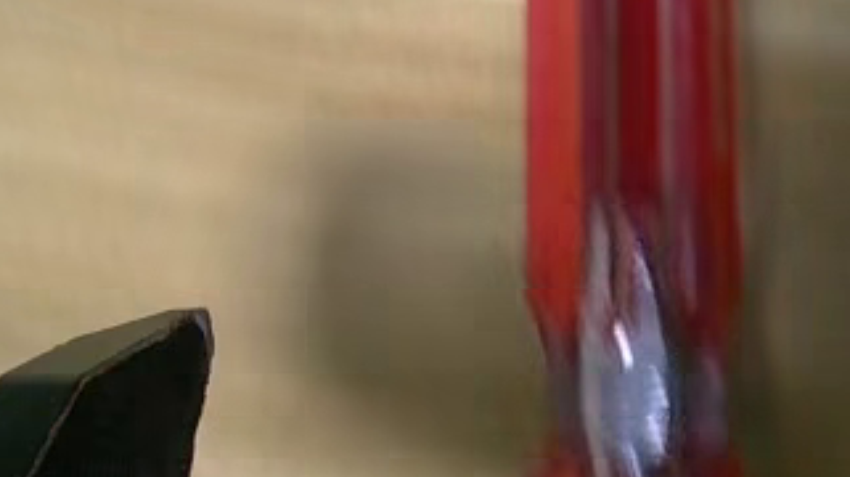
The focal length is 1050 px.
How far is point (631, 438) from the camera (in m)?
0.106
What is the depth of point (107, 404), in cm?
7.7
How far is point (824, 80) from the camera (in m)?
0.118
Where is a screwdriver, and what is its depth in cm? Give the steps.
Position in the image: (636, 261)
Edges: (533, 318), (737, 318)
Span in the image = 737 - 533 = 204 px
Real span ≈ 2.2 cm
Distance from the camera = focal length · real span / span in the image = 1050 · 2.2 / 204 = 11.3 cm
